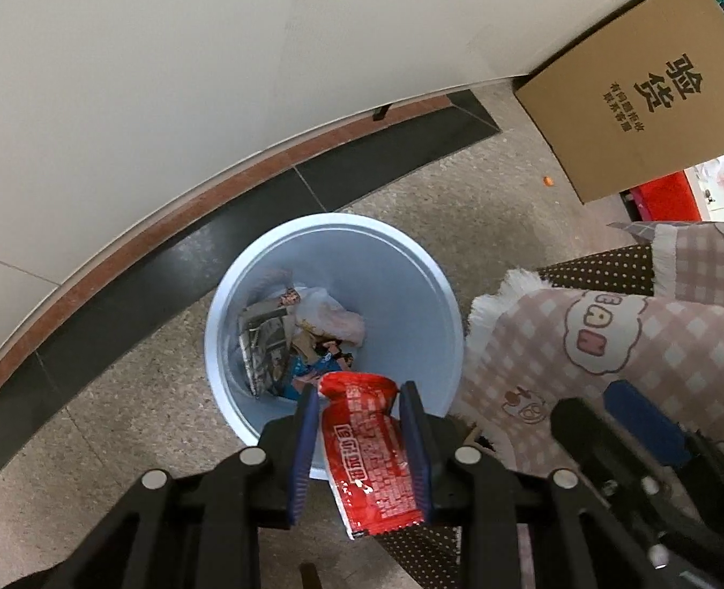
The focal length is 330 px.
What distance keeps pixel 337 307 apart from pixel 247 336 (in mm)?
170

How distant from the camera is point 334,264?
0.416 m

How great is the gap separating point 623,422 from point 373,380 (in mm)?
128

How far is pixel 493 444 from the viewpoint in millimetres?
348

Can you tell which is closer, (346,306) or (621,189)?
(346,306)

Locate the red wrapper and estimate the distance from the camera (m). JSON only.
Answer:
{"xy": [368, 456], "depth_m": 0.106}

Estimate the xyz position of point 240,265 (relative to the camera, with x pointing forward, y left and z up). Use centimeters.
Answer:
(26.6, 10.2, 2.5)

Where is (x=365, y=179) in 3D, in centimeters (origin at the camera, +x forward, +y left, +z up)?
(61.7, -0.7, 22.4)

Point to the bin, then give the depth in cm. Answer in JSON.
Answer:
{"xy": [408, 295], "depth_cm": 38.2}

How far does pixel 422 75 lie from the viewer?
0.518m

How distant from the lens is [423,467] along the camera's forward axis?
0.078 metres

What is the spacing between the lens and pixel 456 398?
0.376 meters

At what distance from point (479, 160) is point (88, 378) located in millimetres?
943

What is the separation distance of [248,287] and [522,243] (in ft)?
2.189

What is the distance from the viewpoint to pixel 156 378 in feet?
1.457

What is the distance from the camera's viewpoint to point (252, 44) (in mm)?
234

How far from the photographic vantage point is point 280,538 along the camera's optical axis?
46.7 cm

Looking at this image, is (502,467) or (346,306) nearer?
(502,467)
